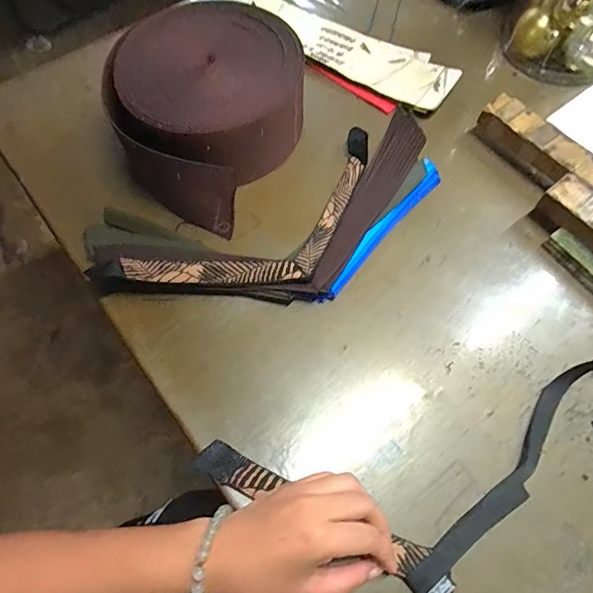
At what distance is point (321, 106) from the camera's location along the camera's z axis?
1.711 feet

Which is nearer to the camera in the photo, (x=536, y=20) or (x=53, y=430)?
(x=536, y=20)

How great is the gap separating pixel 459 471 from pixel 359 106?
1.334 feet

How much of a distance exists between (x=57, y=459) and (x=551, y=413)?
1.059 metres

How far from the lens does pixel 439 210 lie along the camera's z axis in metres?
0.467

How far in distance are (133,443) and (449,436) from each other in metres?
0.889

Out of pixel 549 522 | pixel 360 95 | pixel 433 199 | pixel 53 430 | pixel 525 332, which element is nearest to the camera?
pixel 549 522

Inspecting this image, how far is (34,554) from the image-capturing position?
0.302m

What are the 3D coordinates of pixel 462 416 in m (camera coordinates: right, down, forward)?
(0.142, 0.103, 0.373)

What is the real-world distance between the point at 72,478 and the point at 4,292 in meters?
0.617

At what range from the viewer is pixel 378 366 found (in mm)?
391

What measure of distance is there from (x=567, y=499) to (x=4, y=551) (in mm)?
425

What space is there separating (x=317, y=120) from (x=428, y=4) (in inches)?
11.43

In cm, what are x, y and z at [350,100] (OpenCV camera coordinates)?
(6.4, -23.3, 52.7)

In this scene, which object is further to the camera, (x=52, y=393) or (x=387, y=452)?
(x=52, y=393)

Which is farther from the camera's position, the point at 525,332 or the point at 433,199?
the point at 433,199

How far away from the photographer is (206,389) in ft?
1.258

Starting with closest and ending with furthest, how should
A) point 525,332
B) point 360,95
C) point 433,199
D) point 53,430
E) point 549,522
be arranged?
point 549,522 → point 525,332 → point 433,199 → point 360,95 → point 53,430

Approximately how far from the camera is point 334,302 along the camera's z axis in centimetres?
41.9

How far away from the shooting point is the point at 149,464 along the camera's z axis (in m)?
1.021

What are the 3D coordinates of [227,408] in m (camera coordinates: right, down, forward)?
(-0.060, 0.097, 0.375)

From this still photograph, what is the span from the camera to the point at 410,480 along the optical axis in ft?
1.150

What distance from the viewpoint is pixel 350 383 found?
0.384 metres
